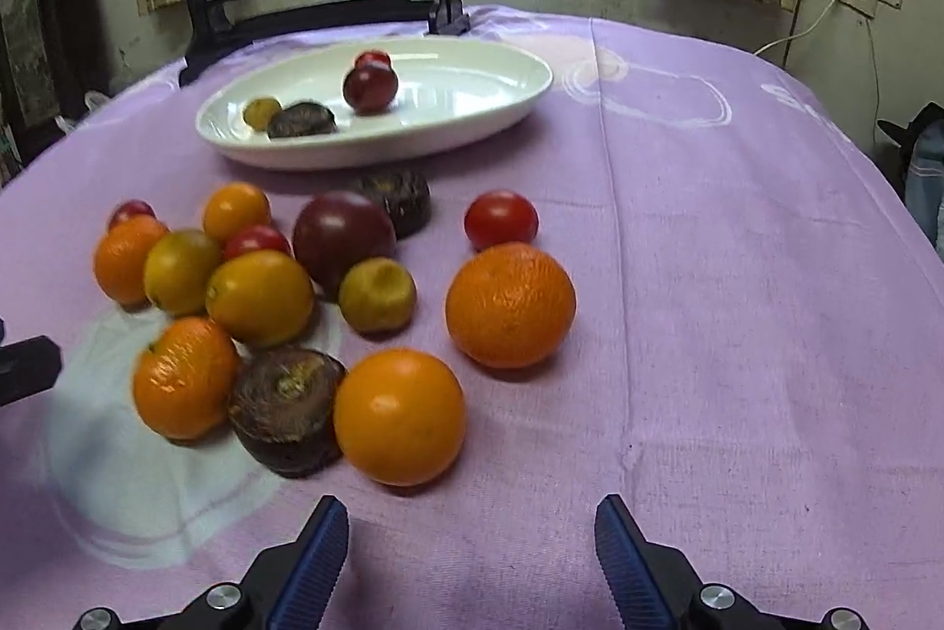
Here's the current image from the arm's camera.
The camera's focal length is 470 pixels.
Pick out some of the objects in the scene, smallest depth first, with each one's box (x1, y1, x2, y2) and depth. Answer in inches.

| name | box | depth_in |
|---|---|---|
| orange fruit | [333, 349, 467, 487] | 4.7 |
| orange fruit | [132, 317, 240, 441] | 5.2 |
| orange fruit | [445, 243, 576, 370] | 5.7 |
| orange fruit | [206, 250, 315, 347] | 6.0 |
| orange fruit | [144, 229, 222, 317] | 6.5 |
| orange fruit | [93, 215, 168, 307] | 6.7 |
| red cherry tomato | [223, 224, 292, 261] | 7.1 |
| red cherry tomato | [464, 190, 539, 251] | 7.4 |
| orange fruit | [203, 182, 272, 243] | 7.5 |
| red cherry tomato | [343, 61, 398, 114] | 10.5 |
| white oval plate | [196, 37, 553, 171] | 12.2 |

